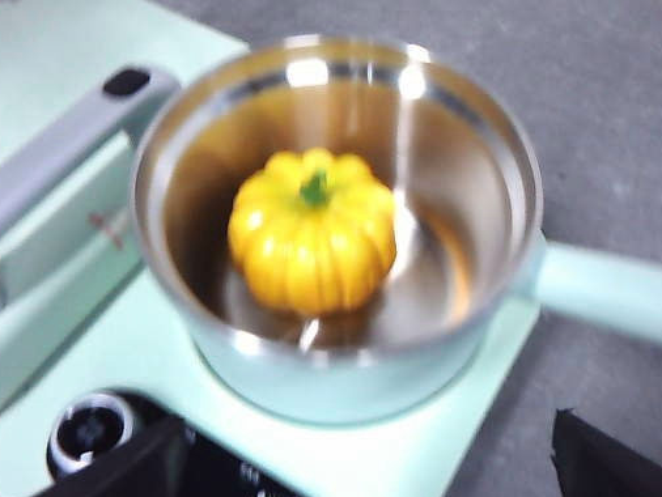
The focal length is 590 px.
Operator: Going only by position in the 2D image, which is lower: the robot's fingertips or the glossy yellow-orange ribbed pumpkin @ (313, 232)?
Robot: the robot's fingertips
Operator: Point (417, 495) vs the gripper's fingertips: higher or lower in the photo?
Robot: lower
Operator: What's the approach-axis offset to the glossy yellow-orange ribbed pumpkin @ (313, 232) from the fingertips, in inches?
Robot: 5.7 inches
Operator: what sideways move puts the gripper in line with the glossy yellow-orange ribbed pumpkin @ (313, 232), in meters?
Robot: left 0.024 meters
